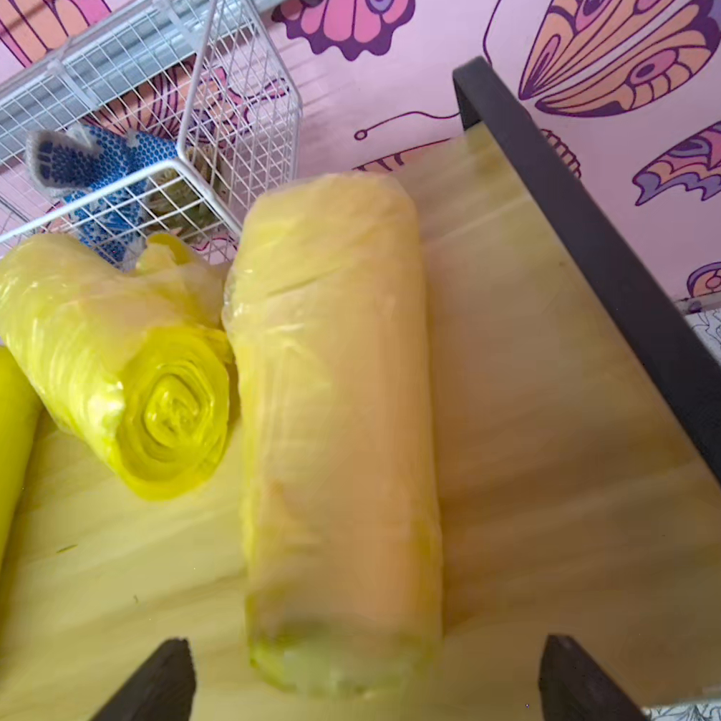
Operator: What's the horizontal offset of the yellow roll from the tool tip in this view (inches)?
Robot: 0.2 to the left
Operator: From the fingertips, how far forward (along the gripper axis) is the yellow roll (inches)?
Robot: 1.4
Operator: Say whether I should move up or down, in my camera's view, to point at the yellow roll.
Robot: up
